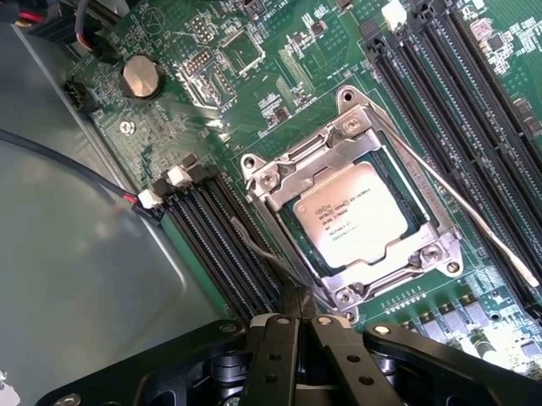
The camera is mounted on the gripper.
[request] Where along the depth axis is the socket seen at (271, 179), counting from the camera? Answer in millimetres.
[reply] 162 mm
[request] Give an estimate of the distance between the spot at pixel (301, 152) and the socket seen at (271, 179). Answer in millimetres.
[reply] 20 mm
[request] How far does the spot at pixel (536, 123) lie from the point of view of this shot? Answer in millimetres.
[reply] 137 mm
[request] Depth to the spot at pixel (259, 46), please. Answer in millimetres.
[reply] 156 mm
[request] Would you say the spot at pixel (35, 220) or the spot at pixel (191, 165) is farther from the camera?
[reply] The spot at pixel (191, 165)
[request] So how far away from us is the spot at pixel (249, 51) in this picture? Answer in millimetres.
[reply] 157 mm
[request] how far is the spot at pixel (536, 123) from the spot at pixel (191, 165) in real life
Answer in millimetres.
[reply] 157 mm
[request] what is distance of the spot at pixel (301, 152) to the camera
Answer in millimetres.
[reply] 154 mm
